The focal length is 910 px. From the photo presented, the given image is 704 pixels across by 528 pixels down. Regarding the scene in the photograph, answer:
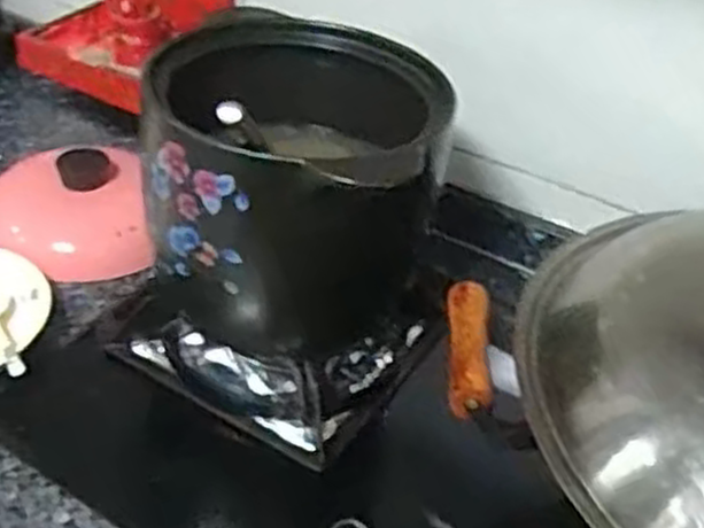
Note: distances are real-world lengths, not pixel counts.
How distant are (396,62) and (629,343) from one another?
0.329 meters

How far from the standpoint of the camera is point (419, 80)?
840 mm

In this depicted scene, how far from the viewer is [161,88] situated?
2.491 feet

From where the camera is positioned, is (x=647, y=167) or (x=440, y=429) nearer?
(x=440, y=429)

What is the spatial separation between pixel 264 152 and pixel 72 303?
0.379 m

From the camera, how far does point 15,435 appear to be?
83.1 centimetres

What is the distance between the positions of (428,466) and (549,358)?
196mm

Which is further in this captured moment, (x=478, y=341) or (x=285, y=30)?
(x=285, y=30)

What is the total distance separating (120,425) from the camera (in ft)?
2.774

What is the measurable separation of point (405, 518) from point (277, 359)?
178 millimetres

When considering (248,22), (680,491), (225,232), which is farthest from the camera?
(248,22)

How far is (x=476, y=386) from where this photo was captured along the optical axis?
22.87 inches

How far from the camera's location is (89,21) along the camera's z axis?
3.825 ft

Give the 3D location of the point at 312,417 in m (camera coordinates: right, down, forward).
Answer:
(-0.034, 0.130, 0.800)

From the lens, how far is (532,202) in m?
1.061

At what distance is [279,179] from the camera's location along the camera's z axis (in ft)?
2.121

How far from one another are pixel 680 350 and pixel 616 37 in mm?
472

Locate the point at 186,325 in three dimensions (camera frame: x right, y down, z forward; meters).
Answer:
(-0.157, 0.058, 0.866)

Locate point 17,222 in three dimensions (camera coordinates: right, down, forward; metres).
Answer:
(-0.379, -0.047, 1.011)

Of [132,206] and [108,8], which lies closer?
[132,206]

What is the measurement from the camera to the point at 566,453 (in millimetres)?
674

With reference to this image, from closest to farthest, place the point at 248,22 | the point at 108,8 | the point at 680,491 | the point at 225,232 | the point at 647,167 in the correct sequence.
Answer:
1. the point at 680,491
2. the point at 225,232
3. the point at 248,22
4. the point at 647,167
5. the point at 108,8

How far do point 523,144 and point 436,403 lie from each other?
0.354 meters
